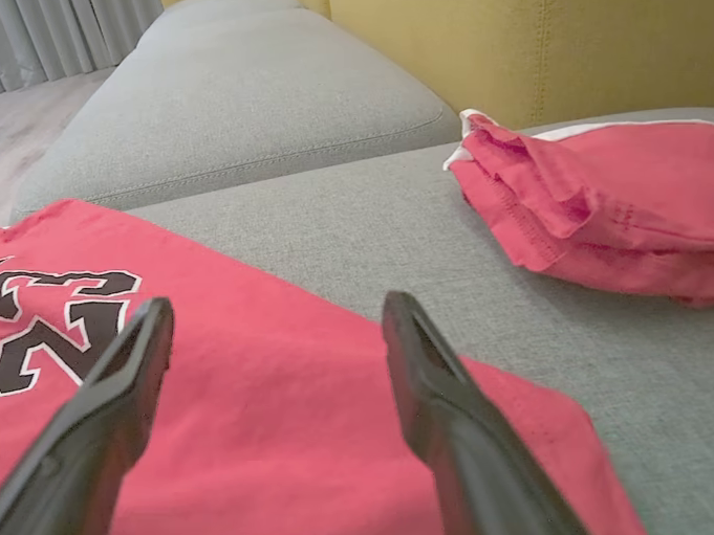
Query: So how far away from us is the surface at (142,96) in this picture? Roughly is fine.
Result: 74 cm.
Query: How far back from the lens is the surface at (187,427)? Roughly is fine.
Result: 18 cm.
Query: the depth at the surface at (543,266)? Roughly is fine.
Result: 23 cm.
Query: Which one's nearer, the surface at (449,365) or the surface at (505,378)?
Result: The surface at (449,365).
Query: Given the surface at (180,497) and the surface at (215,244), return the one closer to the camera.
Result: The surface at (180,497).
